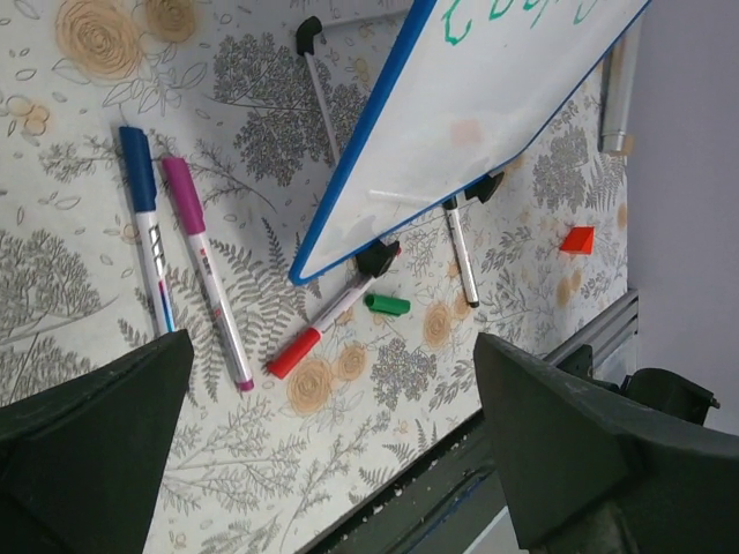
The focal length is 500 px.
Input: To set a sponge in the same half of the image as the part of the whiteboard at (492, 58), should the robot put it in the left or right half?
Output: right
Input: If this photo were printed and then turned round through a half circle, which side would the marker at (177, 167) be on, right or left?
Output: right
